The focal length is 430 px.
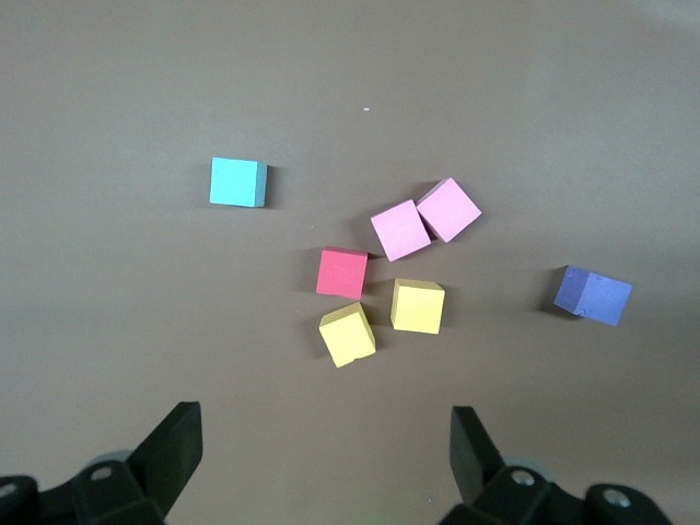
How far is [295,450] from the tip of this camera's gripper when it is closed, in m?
0.56

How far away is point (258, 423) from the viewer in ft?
2.18

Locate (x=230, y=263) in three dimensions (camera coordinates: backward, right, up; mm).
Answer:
(-628, -182, 6)

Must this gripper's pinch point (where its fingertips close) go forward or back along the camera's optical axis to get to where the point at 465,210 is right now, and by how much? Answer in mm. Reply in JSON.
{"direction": "forward", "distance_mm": 386}

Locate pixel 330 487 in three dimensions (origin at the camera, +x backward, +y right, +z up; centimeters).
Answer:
(-67.9, -3.6, -35.5)

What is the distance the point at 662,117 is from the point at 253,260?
0.61 m

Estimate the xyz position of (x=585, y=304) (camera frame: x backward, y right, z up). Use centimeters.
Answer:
(-56.6, 31.2, -5.1)

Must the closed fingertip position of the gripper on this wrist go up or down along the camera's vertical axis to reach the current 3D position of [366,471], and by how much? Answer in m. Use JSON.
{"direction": "down", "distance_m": 0.265}

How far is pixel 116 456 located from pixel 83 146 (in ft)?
2.07

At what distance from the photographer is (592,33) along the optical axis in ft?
1.87

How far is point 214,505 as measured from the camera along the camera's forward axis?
2.256ft

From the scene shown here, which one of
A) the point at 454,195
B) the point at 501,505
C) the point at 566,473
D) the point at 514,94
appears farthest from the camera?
the point at 566,473

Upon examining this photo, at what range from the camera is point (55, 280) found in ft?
2.09

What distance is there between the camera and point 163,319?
64.3 cm

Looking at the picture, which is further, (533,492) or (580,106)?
(580,106)

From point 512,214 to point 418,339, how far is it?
22.8 cm

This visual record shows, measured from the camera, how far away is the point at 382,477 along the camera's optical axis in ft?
2.21

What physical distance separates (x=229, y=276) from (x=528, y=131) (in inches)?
18.81

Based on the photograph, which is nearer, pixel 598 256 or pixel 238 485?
pixel 598 256

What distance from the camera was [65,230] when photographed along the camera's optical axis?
625mm

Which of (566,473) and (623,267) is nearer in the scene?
(623,267)

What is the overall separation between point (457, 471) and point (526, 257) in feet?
1.74

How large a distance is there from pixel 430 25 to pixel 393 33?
5.1 centimetres

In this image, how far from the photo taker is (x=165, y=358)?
0.65 meters

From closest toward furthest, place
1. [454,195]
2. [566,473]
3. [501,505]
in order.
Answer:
[501,505]
[454,195]
[566,473]

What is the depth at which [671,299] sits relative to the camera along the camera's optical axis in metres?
0.62

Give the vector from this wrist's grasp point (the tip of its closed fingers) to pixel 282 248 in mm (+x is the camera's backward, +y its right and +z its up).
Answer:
(-459, -93, 89)
